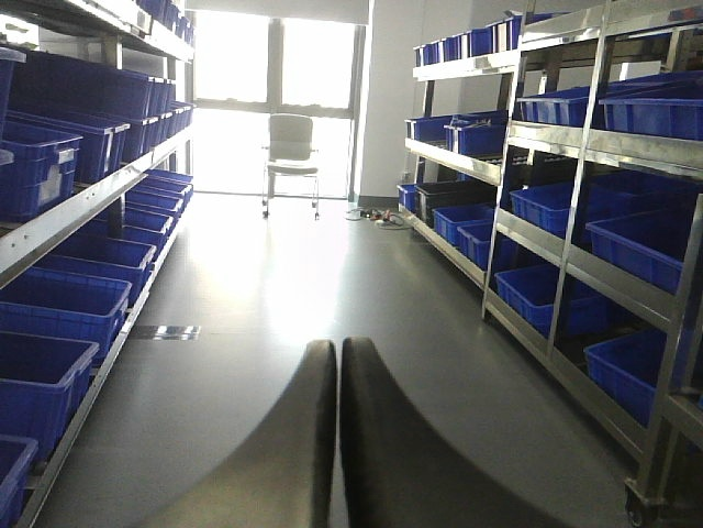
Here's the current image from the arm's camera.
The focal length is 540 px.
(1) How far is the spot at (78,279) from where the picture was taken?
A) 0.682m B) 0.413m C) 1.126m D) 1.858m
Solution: D
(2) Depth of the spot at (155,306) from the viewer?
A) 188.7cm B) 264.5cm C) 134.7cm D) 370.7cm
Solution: B
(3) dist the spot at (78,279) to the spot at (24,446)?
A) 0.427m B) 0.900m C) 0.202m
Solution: B
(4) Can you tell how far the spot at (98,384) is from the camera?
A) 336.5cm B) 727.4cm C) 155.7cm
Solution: C
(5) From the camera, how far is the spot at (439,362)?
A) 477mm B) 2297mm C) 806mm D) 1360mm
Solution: B
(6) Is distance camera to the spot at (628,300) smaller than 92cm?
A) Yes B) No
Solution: B
